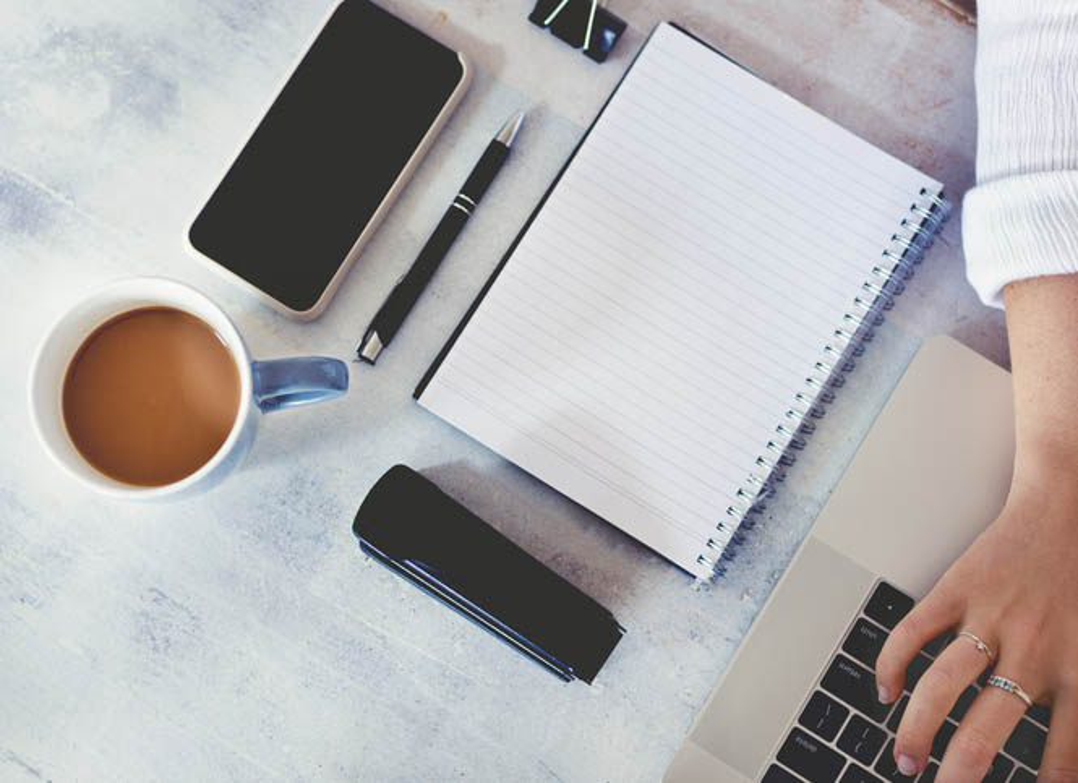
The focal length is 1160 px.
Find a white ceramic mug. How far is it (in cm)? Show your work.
Pixel: (253, 381)
Endpoints: (29, 381), (347, 385)
Span in pixels = sqrt((347 - 29)^2 + (385 - 381)^2) = 318 px
True span: about 12.4 cm
Distance = focal length * true span / span in pixels = 1160 * 12.4 / 318 = 45.2 cm
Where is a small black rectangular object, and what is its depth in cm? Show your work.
Pixel: (482, 576)
Endpoints: (368, 495), (605, 660)
Span in pixels = sqrt((605 - 368)^2 + (660 - 495)^2) = 289 px
True span: about 12.2 cm
Distance = focal length * true span / span in pixels = 1160 * 12.2 / 289 = 49.0 cm
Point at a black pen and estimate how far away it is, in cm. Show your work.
Pixel: (436, 245)
Endpoints: (362, 359), (521, 112)
Span in pixels = sqrt((521 - 362)^2 + (359 - 112)^2) = 294 px
True span: about 13.1 cm
Distance = focal length * true span / span in pixels = 1160 * 13.1 / 294 = 51.7 cm
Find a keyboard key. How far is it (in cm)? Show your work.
Pixel: (855, 688)
Endpoints: (830, 665), (885, 717)
Span in pixels = sqrt((885 - 830)^2 + (717 - 665)^2) = 76 px
True span: about 3.3 cm
Distance = focal length * true span / span in pixels = 1160 * 3.3 / 76 = 50.4 cm
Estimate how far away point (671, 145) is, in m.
0.523
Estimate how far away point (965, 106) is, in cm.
54.4
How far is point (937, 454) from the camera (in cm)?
51.2
